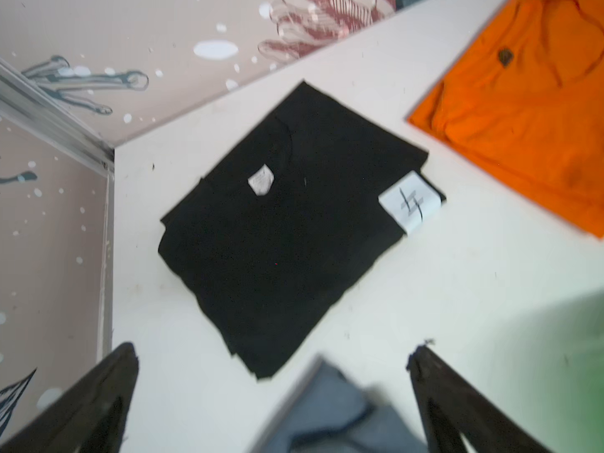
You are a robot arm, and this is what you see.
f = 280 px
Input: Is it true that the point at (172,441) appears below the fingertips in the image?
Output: Yes.
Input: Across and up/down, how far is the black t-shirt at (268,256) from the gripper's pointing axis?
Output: In gripper coordinates, pointing the fingers straight at the black t-shirt at (268,256) calls for a shift of 1.0 cm to the left and 10.6 cm down.
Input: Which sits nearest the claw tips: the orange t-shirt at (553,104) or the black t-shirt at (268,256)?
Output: Relative to the fingertips, the closer of the orange t-shirt at (553,104) and the black t-shirt at (268,256) is the black t-shirt.
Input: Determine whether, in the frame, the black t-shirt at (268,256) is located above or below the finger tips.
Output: In the frame, the black t-shirt at (268,256) is above the finger tips.
